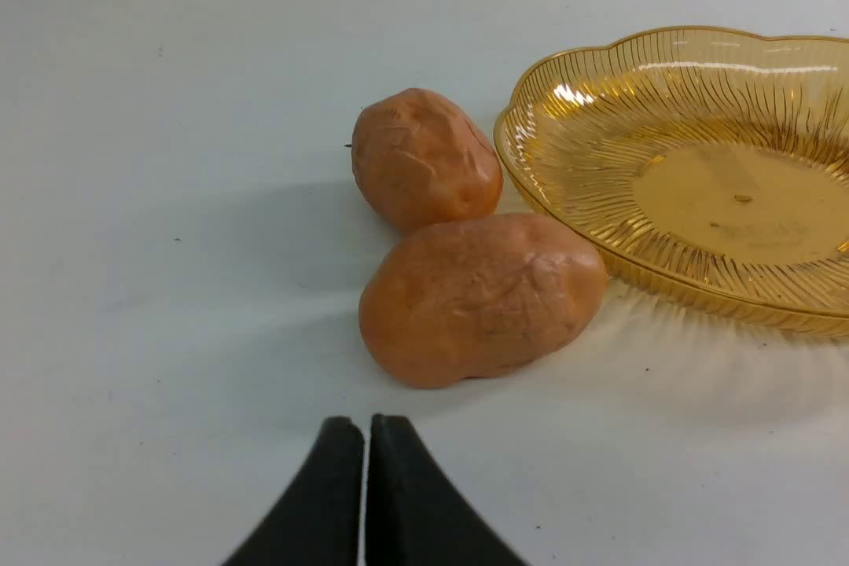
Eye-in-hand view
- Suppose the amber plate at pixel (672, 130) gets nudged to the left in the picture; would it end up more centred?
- Yes.
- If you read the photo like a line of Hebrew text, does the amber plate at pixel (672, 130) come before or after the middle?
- Before.
